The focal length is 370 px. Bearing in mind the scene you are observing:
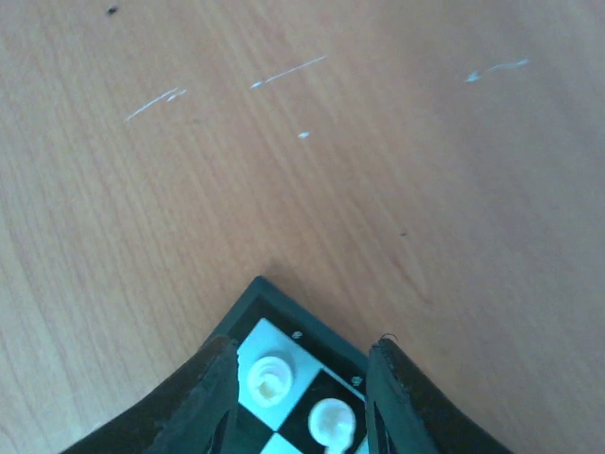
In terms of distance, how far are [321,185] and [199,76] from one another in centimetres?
9.3

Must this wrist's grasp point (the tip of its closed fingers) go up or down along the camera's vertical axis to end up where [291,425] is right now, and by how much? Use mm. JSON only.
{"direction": "down", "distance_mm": 48}

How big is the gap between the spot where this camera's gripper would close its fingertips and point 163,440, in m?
0.051

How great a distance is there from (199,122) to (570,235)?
207 millimetres

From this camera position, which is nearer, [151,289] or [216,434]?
[216,434]

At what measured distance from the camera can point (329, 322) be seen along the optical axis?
17.8cm

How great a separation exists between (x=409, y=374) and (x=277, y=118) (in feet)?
0.532

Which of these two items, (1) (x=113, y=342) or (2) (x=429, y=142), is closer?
(1) (x=113, y=342)

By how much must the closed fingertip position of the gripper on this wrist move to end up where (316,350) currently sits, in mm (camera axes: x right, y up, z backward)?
(5, -19, -63)

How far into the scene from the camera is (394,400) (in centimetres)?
6.7

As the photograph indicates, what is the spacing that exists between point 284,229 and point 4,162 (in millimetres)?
148

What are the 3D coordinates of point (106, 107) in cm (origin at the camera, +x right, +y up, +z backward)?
(-10.6, 6.4, -19.9)

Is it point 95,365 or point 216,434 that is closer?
point 216,434

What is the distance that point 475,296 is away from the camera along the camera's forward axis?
0.605 feet

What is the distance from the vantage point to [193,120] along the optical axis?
20.0 cm

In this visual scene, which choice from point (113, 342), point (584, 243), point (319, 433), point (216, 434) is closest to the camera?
point (216, 434)

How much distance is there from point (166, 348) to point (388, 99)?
0.174 metres

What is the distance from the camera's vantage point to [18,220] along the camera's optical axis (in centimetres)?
18.2

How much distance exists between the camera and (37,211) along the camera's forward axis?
0.183 m

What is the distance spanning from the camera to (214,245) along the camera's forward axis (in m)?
0.184

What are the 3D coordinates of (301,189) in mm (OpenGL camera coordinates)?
(-1, 19, -193)

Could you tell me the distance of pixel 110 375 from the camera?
167 mm

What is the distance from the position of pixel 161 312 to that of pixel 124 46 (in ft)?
0.494

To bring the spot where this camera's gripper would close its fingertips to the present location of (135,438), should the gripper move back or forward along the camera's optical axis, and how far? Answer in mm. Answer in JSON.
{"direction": "back", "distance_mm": 46}

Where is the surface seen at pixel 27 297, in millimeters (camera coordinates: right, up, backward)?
(-130, -34, -173)

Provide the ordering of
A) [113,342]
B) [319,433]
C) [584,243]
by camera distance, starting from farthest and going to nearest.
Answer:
[584,243] → [113,342] → [319,433]

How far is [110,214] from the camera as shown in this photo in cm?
18.5
